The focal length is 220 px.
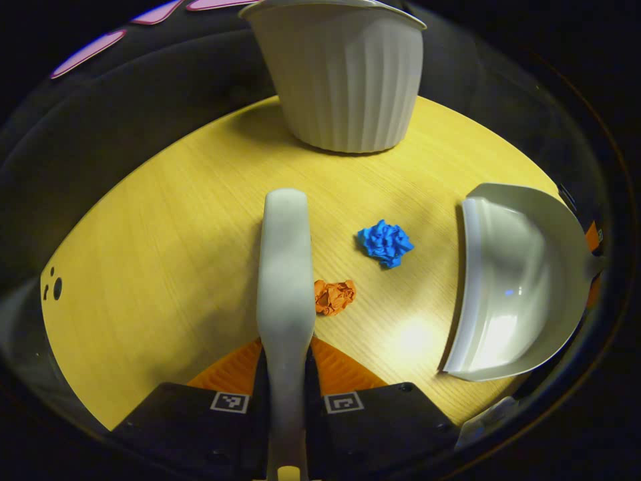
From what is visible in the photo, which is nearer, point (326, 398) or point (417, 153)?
point (326, 398)

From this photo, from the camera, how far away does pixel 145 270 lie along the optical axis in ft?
0.532

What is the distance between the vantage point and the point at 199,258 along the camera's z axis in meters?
0.171

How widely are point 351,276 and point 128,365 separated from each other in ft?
0.810

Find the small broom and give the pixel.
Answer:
[284, 267]

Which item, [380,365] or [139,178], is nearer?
[380,365]

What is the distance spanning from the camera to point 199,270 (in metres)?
0.166

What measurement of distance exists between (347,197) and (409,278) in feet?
0.334

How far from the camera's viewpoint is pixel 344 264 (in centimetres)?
17.3

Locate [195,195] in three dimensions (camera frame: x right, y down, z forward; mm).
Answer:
(-138, -60, 206)

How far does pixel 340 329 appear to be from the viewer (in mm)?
152

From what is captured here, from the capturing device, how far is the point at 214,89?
240 millimetres

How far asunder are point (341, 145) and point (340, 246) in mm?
136

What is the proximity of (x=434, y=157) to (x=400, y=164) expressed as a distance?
0.061 metres

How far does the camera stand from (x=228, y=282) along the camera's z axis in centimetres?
16.4

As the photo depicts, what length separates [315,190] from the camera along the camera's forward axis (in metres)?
0.205

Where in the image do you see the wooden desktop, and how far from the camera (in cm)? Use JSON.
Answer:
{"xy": [155, 267], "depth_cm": 16.4}

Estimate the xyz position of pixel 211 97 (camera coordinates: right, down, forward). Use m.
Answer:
(-0.167, -0.281, 0.249)

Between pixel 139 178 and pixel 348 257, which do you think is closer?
pixel 348 257
